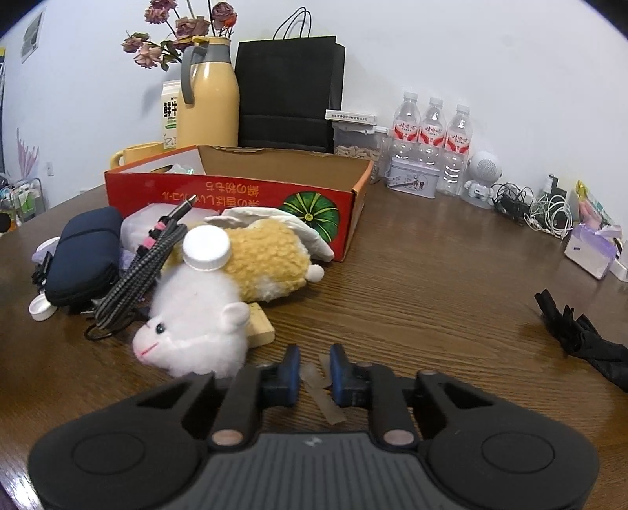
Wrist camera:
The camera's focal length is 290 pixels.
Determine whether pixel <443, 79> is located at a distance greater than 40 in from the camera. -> no
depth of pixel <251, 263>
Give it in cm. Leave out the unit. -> 17.8
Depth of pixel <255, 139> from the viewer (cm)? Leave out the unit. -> 61.8
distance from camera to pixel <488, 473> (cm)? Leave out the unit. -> 3.9
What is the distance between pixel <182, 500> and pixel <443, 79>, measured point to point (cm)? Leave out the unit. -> 77.9
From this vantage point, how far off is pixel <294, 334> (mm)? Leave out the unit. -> 193
